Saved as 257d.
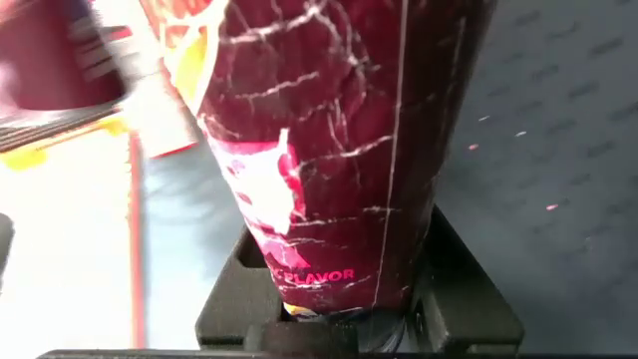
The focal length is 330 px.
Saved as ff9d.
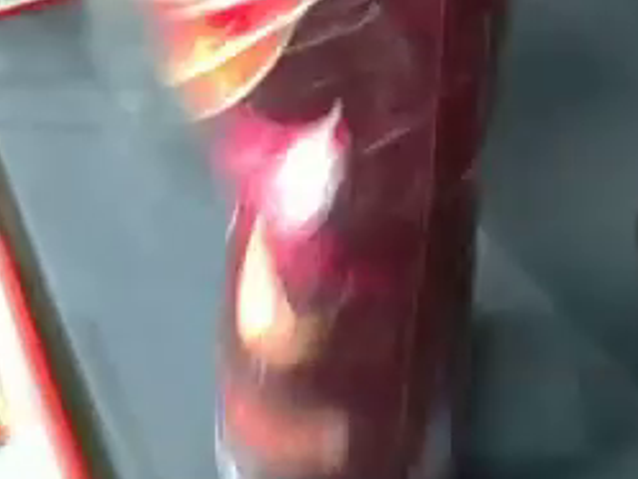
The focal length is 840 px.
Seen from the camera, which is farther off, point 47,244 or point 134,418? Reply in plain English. Point 47,244, it's more distant.
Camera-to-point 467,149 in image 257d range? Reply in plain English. About 28.1 centimeters from the camera.
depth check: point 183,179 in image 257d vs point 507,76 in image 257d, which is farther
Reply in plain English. Farther: point 183,179 in image 257d
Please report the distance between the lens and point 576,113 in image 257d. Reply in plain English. Somewhere near 18.8 centimeters.
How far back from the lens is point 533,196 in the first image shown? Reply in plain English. That's 23.0 centimeters.
